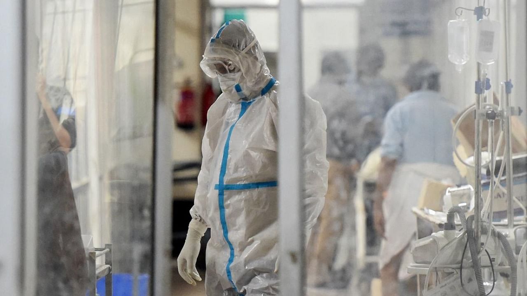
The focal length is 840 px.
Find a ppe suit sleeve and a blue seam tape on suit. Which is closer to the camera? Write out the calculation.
Ppe suit sleeve: pixel (314, 163), depth ≈ 305.4 cm
Blue seam tape on suit: pixel (222, 193), depth ≈ 339.1 cm
Compare the depths: 305.4 < 339.1
Closer to the camera: ppe suit sleeve
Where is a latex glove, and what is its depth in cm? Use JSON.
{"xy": [191, 253], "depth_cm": 366.0}
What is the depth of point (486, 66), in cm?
304.4
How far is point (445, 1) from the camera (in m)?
2.90
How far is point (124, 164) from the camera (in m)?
3.45
